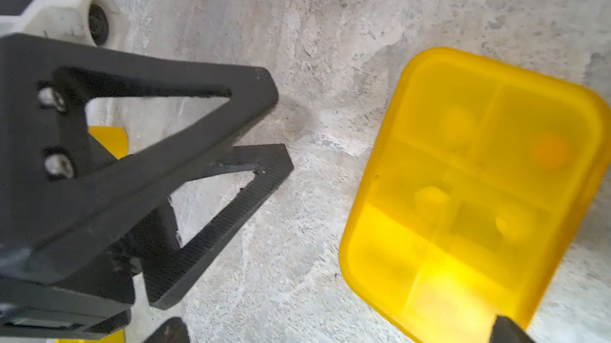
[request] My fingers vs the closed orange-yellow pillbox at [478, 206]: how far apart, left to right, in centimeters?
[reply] right: 4.8 centimeters
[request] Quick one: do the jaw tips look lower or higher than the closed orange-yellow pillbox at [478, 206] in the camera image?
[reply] lower
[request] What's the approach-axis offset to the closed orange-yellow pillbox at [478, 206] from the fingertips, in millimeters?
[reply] 33 millimeters
